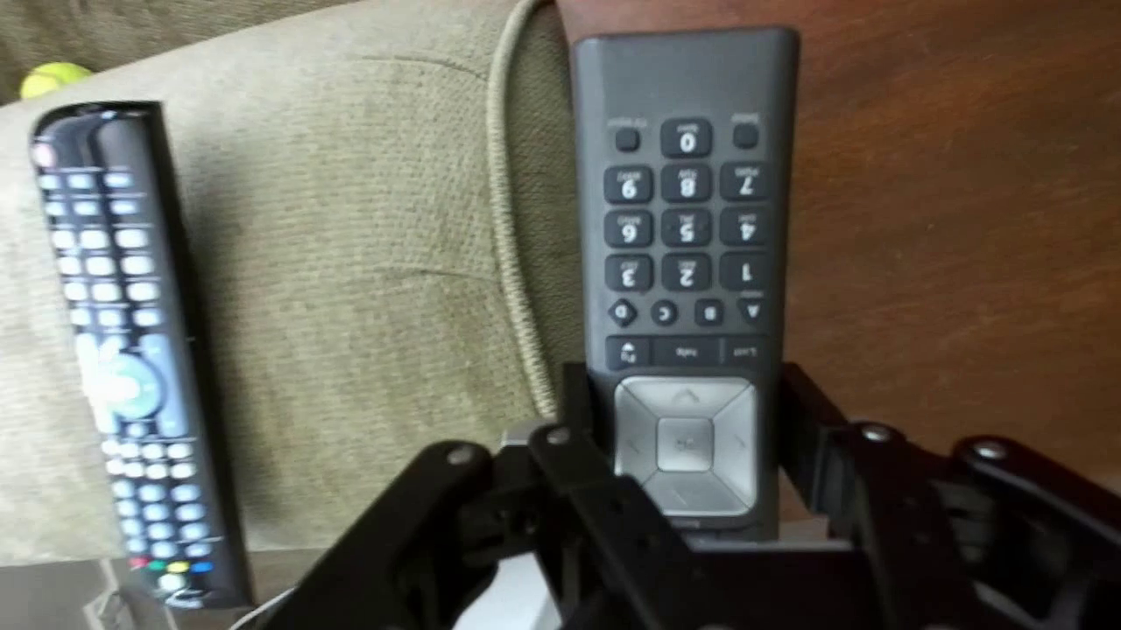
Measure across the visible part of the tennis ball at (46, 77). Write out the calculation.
Real span ≈ 5.1 cm
Endpoints: (21, 86), (81, 67)
Span in pixels = √((81 − 21)² + (86 − 67)²) = 63 px
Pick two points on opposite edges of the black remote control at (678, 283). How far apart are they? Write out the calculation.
Real span ≈ 4.6 cm
Endpoints: (584, 283), (784, 283)
Span in pixels = 784 − 584 = 200 px
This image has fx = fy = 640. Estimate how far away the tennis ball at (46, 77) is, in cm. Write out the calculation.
Depth = focal length × real span / span in pixels = 640 × 5.1 / 63 = 51.8 cm
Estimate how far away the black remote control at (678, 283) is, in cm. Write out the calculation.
Depth = focal length × real span / span in pixels = 640 × 4.6 / 200 = 14.7 cm
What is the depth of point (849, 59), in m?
0.309
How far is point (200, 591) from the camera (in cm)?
26.9
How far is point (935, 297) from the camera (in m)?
0.325
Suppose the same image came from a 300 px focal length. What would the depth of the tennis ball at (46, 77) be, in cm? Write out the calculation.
Depth = focal length × real span / span in pixels = 300 × 5.1 / 63 = 24.3 cm
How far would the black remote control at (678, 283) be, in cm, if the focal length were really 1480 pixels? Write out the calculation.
Depth = focal length × real span / span in pixels = 1480 × 4.6 / 200 = 34.0 cm
